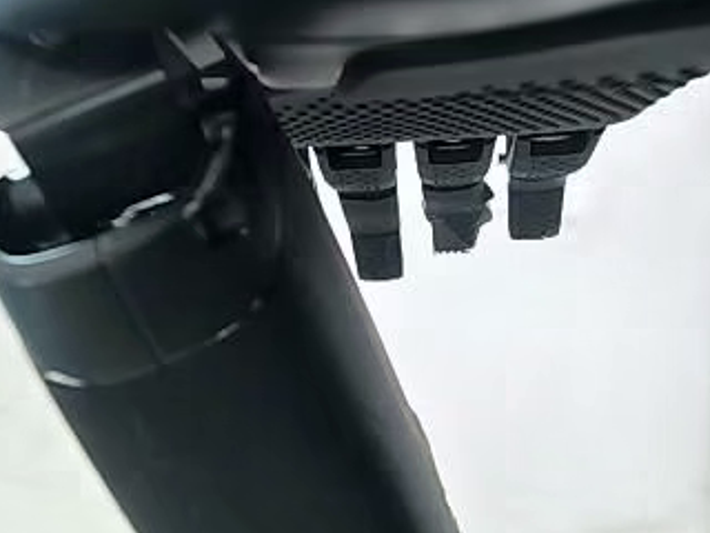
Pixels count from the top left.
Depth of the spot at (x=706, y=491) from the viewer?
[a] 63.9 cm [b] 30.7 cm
a
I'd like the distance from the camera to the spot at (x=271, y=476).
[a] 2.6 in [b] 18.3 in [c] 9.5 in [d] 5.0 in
a
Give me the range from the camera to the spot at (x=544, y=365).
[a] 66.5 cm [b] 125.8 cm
a
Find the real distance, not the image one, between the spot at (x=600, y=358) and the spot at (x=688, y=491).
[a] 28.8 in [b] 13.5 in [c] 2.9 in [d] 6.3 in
d
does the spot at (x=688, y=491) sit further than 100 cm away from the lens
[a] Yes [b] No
b
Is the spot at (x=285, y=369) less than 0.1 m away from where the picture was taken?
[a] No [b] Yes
b
